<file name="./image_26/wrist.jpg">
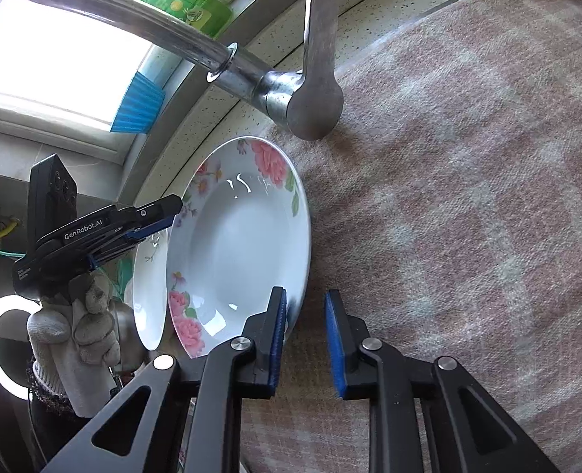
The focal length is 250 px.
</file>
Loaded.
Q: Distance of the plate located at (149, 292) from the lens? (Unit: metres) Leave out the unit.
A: 0.343
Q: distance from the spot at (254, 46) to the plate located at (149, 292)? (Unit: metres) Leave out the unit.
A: 0.378
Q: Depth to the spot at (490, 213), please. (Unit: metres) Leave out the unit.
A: 0.090
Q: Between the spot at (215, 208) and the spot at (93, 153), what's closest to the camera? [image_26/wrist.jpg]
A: spot at (215, 208)
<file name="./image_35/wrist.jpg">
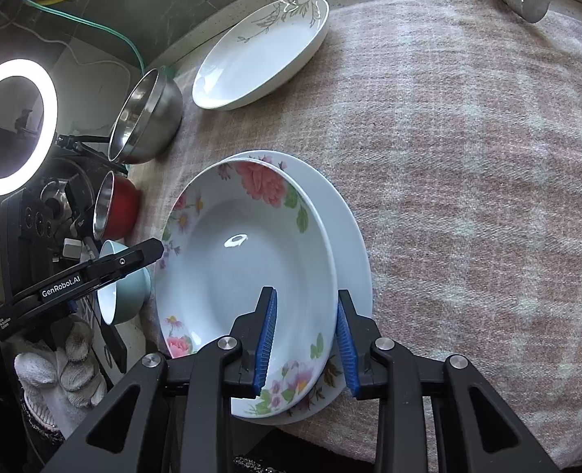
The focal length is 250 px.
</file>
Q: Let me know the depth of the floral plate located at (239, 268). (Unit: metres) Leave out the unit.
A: 0.185
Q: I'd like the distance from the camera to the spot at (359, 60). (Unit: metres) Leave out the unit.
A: 0.165
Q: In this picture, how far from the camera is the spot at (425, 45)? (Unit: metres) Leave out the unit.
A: 0.135
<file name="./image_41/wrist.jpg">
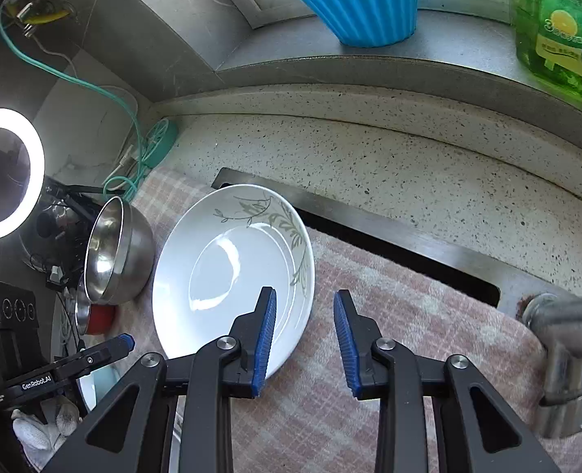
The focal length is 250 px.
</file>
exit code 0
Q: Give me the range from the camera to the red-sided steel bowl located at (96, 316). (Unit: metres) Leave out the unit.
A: 0.288
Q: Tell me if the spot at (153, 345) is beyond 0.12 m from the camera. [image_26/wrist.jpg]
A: yes
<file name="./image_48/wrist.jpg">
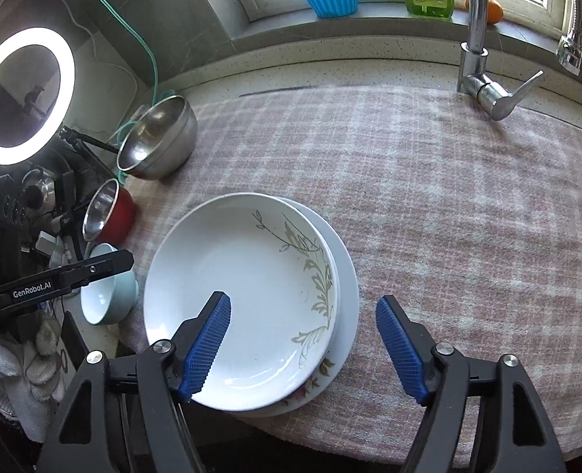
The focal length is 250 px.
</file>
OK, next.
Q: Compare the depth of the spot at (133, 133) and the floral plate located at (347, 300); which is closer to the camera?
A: floral plate located at (347, 300)
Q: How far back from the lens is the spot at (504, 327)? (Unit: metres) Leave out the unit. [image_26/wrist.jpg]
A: 0.078
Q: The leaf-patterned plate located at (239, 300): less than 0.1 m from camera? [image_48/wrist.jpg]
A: no
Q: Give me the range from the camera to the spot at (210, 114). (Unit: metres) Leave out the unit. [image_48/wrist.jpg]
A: 0.385
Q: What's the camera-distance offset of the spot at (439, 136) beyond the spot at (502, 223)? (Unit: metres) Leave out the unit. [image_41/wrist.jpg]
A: 0.039
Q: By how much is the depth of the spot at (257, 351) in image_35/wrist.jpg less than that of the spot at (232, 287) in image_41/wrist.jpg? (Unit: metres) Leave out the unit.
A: 0.149
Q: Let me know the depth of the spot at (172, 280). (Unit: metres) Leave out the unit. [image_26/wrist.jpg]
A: 0.224
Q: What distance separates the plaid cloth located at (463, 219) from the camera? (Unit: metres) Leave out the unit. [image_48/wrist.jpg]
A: 0.191
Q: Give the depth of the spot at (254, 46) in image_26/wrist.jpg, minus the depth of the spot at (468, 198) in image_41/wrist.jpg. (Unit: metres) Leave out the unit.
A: 0.065
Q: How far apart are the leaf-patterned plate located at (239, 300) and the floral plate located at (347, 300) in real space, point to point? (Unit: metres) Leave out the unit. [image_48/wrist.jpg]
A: 0.099
